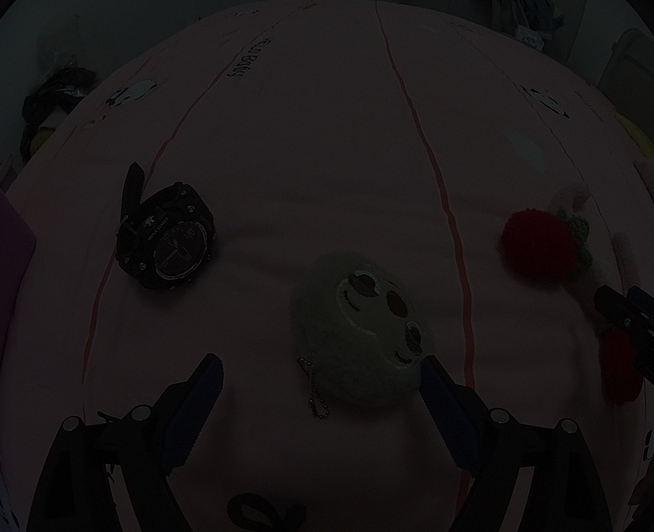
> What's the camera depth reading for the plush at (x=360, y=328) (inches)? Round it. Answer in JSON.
{"answer_in": 4}
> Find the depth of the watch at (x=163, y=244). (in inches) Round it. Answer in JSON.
{"answer_in": 5}
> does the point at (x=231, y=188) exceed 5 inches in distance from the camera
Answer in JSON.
{"answer": true}
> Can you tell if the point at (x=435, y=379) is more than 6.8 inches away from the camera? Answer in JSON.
{"answer": false}
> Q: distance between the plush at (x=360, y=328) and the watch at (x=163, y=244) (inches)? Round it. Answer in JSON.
{"answer_in": 4}
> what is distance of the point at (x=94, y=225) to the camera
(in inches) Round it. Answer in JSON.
{"answer_in": 7}
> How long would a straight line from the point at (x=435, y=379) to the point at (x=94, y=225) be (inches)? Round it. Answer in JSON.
{"answer_in": 11}
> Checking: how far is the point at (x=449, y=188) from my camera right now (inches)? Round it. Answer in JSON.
{"answer_in": 8}
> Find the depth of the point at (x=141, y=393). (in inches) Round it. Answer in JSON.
{"answer_in": 5}
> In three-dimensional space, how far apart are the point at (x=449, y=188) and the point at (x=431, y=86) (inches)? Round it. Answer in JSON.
{"answer_in": 8}
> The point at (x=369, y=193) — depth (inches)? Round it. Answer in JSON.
{"answer_in": 8}
